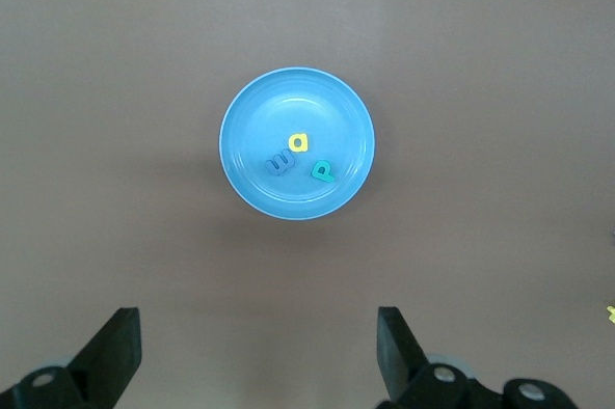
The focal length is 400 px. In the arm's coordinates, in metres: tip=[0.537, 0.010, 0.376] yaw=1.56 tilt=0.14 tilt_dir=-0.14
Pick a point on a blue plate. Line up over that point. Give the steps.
Blue plate: pixel (293, 110)
Where the gripper would land: (283, 146)
Gap right in the image ~ 0.015 m
Gap up in the image ~ 0.046 m
Image right, in the arm's axes = (cos(yaw), sin(yaw)) = (cos(1.56), sin(1.56)) = (0.011, 1.000)
Image up, in the arm's axes = (-sin(yaw), cos(yaw)) = (-1.000, 0.011)
Move = gap right * image right + gap up * image up = 0.015 * (0.011, 1.000) + 0.046 * (-1.000, 0.011) = (-0.046, 0.016) m
Target = tip + move = (0.537, 0.010) + (-0.046, 0.016) = (0.491, 0.026) m
Distance to move = sqrt((-0.046)**2 + 0.016**2) = 0.049 m
Lined up to begin with (within 0.02 m)? 0.049 >= 0.02, so no
